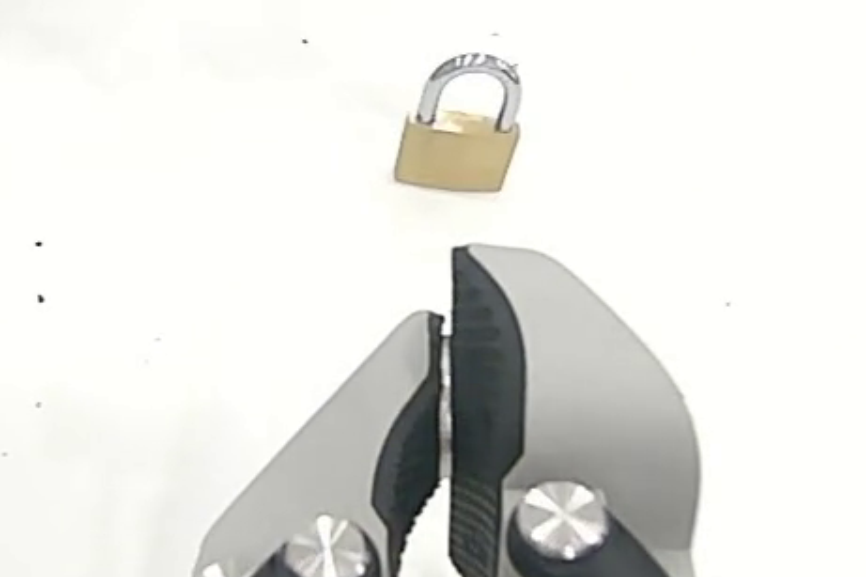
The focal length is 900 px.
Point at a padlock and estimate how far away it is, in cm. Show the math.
Pixel: (444, 149)
Endpoints: (416, 113), (519, 132)
Size in the image = √((519 − 416)² + (132 − 113)²) = 105 px
Actual size ≈ 4.1 cm
Distance = focal length × actual size / size in the image = 900 × 4.1 / 105 = 35.1 cm
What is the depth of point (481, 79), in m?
0.416
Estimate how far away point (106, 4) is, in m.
0.404
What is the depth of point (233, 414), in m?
0.292
